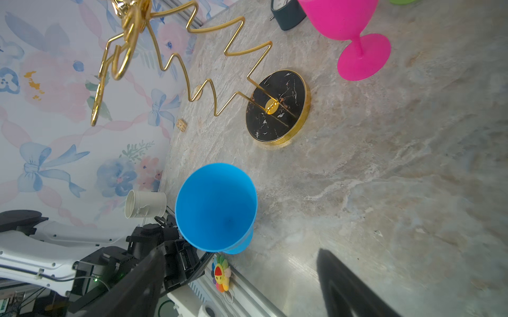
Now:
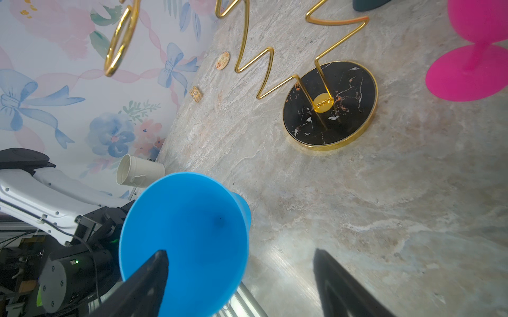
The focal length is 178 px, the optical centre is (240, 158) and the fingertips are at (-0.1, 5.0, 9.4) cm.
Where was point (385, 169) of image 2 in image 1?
[324, 144]
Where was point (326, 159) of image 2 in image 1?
[284, 150]
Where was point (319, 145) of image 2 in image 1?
[275, 139]
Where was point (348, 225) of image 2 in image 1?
[308, 197]
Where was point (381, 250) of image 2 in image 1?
[333, 209]
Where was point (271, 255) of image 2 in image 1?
[258, 242]
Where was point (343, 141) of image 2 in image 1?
[290, 132]
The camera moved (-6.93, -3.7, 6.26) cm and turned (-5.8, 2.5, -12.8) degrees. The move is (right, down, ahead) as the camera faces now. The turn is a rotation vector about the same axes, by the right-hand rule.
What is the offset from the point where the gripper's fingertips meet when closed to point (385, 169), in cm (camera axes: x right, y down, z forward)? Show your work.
Match in image 1: (324, 144)
Lens distortion: small
Without the rotation = (324, 144) rotated by (5.8, -2.5, 12.8) degrees = (318, 144)
Shift in x = 318 - 385 = -67 px
Pixels from centre = 318 - 240 = 78 px
Depth = (focal length * move right - pixels from centre * move ahead) / shift = (178 * (-6.93) - 78 * 6.26) / (-67) = (-1233.54 - 488.28) / (-67) = -1721.82 / (-67) = 25.7 cm
Right of the camera: about 21.1 cm
Down from the camera: about 1.5 cm
From the fingertips = (right, down, depth) - fingertips = (21.1, 1.5, 25.7) - (-0.1, 5.0, 9.4) = (21.2, -3.5, 16.3) cm
Between the fingers? no
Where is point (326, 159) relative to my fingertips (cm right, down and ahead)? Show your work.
Match in image 1: (284, 150)
Lens distortion: small
Without the rotation = (284, 150) rotated by (5.8, -2.5, 12.8) degrees = (279, 141)
Shift in x = 279 - 326 = -47 px
Pixels from centre = 279 - 240 = 39 px
Depth = (focal length * move right - pixels from centre * move ahead) / shift = (178 * (-6.93) - 39 * 6.26) / (-47) = (-1233.54 - 244.14) / (-47) = -1477.68 / (-47) = 31.4 cm
Right of the camera = (x - centre x) * depth / focal length = (326 - 240) * 31.4 / 178 = 15.2 cm
Down from the camera = (y - centre y) * depth / focal length = (159 - 158) * 31.4 / 178 = 0.2 cm
From the fingertips = (right, down, depth) - fingertips = (15.2, 0.2, 31.4) - (-0.1, 5.0, 9.4) = (15.3, -4.8, 22.0) cm
Between the fingers? no
